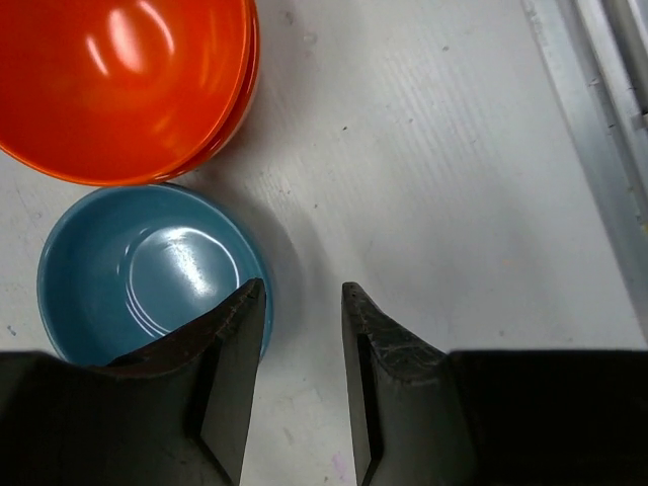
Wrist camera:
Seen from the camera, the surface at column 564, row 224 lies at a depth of 20.8 cm.
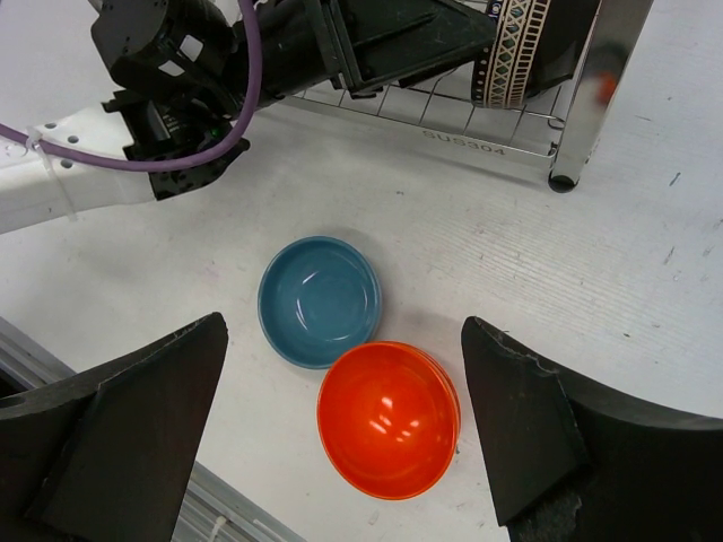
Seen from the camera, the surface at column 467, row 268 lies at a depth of 38.8 cm.
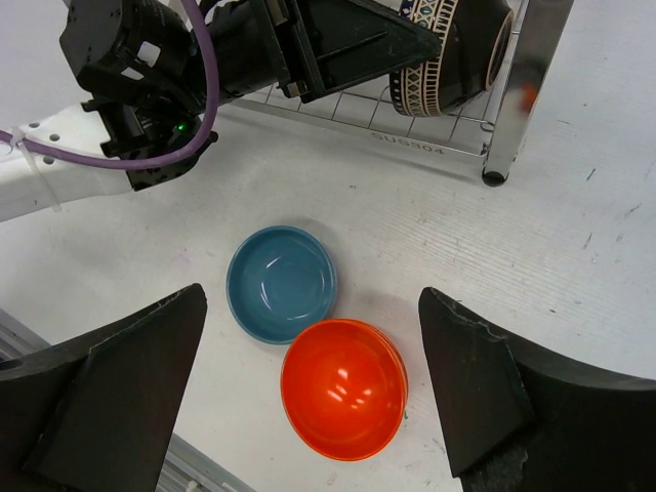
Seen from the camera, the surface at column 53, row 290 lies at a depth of 55.0 cm.
